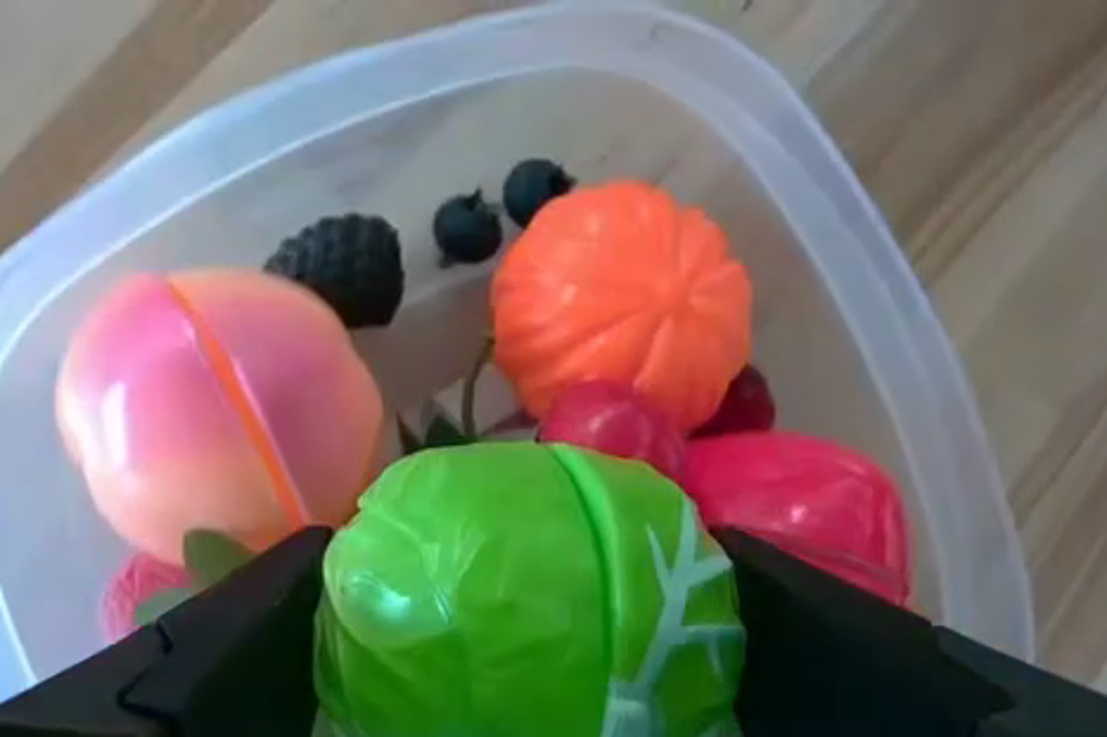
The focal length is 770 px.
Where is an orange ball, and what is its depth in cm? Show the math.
Position in the image: (624, 287)
Edge pixels: (491, 289), (751, 314)
Span in the image = √((751 − 491)² + (314 − 289)²) = 261 px
Real span ≈ 4.6 cm
Distance from the camera = focal length × real span ÷ span in the image = 770 × 4.6 ÷ 261 = 13.6 cm
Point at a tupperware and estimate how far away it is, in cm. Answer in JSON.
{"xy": [608, 86], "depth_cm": 18.5}
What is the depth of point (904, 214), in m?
0.20
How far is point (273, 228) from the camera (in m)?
0.17
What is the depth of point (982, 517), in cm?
19.8
